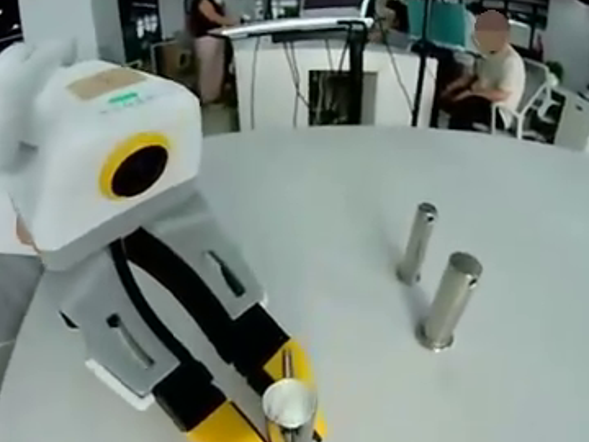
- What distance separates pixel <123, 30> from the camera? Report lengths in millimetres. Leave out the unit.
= 3669
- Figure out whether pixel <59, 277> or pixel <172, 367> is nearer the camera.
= pixel <172, 367>
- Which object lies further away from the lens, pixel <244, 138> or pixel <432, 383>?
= pixel <244, 138>
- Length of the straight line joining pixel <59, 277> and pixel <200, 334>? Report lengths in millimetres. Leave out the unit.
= 157
